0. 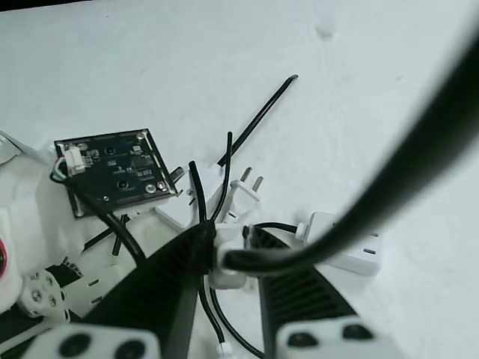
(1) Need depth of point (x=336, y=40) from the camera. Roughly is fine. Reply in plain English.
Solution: Point (x=336, y=40) sits about 32 centimetres away.
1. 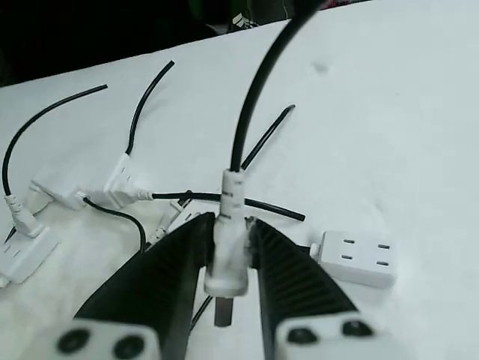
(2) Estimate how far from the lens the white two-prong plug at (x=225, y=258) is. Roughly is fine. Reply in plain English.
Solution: Looks like 13 centimetres.
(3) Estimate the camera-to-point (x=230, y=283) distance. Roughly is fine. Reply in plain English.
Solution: Somewhere near 13 centimetres.
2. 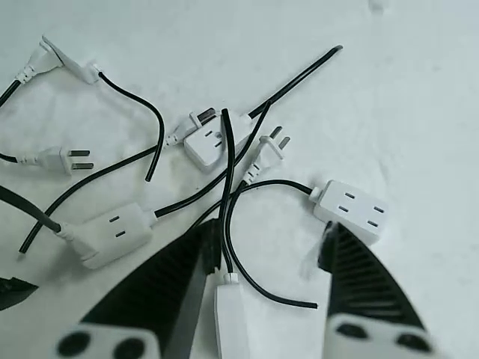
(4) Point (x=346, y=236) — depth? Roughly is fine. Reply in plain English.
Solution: I'd estimate 12 centimetres.
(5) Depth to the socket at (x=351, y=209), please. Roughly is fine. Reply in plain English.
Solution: Estimated at 23 centimetres.
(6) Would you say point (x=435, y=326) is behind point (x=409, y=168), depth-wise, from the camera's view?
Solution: No.
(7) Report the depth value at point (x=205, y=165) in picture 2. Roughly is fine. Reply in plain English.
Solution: I'd say 25 centimetres.
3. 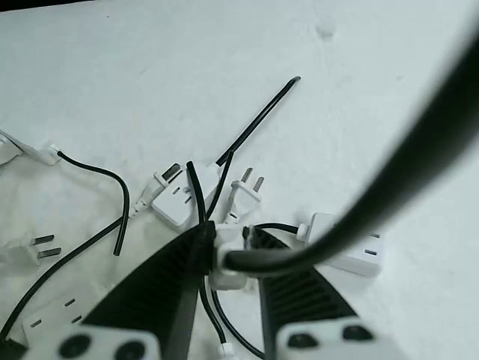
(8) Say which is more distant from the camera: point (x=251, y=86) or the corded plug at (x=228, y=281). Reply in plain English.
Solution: I'd go with point (x=251, y=86).
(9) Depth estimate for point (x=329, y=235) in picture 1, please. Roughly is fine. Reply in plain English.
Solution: Around 23 centimetres.
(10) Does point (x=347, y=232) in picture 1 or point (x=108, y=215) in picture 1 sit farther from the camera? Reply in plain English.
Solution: The more distant is point (x=108, y=215) in picture 1.
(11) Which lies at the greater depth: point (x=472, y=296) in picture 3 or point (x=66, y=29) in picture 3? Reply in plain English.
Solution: The more distant is point (x=66, y=29) in picture 3.
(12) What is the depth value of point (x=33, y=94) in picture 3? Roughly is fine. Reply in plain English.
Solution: Depth: 34 centimetres.
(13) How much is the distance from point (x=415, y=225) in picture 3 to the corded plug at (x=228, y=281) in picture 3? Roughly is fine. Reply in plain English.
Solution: Roughly 17 centimetres in a straight line.
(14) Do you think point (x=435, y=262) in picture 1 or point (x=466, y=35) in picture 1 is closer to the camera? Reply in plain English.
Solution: Pretty sure it's point (x=435, y=262) in picture 1.
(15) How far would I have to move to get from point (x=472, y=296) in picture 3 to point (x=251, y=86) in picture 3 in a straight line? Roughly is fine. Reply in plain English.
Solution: Looks like 22 centimetres.
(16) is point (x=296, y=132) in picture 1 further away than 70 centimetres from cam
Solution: No.
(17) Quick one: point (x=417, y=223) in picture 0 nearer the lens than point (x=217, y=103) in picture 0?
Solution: Yes.
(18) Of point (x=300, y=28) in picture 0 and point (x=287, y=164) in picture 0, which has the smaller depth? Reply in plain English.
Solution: Point (x=287, y=164) in picture 0 is closer.
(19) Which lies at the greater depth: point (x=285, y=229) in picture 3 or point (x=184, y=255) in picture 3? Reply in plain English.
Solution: Looks like point (x=285, y=229) in picture 3.
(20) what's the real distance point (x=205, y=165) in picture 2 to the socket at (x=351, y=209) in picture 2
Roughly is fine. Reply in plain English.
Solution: Best guess: 11 centimetres.
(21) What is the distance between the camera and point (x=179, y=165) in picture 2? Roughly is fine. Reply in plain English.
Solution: Looks like 27 centimetres.
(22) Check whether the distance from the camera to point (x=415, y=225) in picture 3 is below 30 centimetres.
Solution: Yes.
